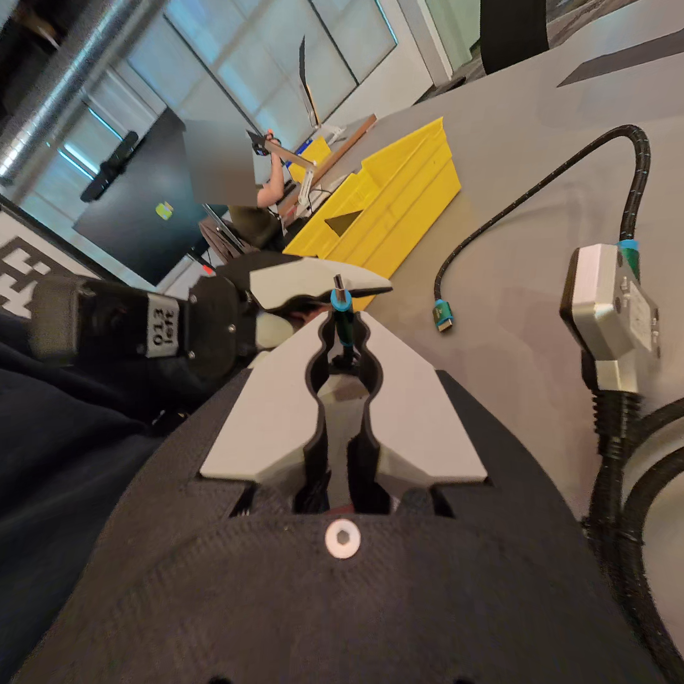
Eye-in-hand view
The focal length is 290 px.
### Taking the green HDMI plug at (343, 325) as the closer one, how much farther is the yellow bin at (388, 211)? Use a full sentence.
Subtracting the depth of the green HDMI plug at (343, 325) from that of the yellow bin at (388, 211) gives 25.3 cm.

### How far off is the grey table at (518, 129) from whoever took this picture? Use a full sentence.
In camera coordinates, the grey table at (518, 129) has a depth of 45.5 cm.

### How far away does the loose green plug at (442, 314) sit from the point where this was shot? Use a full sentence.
The range from the camera to the loose green plug at (442, 314) is 29.5 cm.

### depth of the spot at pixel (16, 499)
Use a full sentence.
The camera sees the spot at pixel (16, 499) at a depth of 19.1 cm.

